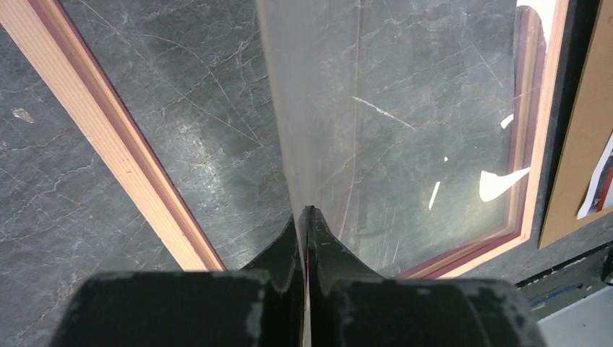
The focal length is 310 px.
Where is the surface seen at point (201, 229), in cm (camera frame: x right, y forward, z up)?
(-8.5, 24.1, -4.2)

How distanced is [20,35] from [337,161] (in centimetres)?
20.1

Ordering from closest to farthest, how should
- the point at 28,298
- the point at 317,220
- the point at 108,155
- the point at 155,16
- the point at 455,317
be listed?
the point at 455,317 < the point at 317,220 < the point at 155,16 < the point at 108,155 < the point at 28,298

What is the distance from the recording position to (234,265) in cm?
26.8

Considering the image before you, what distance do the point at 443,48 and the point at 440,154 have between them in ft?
0.306

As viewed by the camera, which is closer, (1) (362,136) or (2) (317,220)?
(2) (317,220)

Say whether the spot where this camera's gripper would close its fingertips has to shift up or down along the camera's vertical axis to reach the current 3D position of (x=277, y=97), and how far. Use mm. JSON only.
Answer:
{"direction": "up", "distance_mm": 71}

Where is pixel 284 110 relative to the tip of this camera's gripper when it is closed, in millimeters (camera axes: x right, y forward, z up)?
(-17, 70, 63)

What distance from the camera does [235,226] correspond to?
0.250m

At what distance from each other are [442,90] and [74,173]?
27.0cm

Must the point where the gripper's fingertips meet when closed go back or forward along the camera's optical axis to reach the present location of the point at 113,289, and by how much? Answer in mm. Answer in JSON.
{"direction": "back", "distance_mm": 117}

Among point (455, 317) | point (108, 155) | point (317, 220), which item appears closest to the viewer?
point (455, 317)

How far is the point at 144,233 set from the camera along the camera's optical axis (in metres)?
0.228

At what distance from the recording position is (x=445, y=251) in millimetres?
356

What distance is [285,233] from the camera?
0.108 meters

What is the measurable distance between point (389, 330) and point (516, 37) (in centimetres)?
30.1

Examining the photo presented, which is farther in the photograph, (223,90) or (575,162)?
(575,162)

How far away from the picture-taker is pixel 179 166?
0.701ft

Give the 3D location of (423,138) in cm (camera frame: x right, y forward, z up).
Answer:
(9.6, 27.0, 3.2)

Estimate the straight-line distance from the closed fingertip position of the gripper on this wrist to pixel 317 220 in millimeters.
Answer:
28

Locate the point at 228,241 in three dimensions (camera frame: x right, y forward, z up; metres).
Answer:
(-0.068, 0.255, -0.054)

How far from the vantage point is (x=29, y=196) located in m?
0.192

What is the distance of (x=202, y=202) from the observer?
231 mm

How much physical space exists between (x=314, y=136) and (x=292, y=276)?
0.171 m

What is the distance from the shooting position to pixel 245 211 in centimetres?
24.7

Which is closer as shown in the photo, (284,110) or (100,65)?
(100,65)

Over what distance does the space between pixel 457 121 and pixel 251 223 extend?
197 mm
